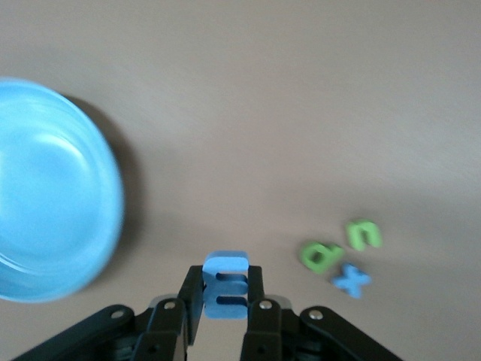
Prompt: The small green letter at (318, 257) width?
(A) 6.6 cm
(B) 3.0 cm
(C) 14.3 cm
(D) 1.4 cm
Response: B

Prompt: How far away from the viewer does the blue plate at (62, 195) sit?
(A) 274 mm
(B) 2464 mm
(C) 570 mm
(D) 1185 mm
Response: A

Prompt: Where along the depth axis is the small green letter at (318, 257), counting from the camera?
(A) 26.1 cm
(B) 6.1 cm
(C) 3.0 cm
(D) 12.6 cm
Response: A

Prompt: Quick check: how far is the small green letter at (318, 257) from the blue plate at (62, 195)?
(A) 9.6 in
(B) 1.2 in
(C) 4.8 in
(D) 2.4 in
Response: A

